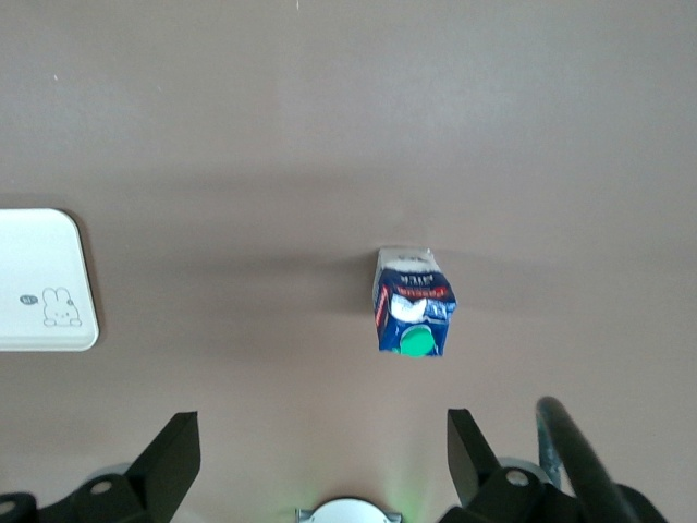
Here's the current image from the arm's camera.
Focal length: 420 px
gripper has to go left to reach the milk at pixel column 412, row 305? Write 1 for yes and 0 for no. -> 0
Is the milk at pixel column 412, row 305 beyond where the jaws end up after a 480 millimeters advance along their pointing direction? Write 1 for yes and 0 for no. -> 0
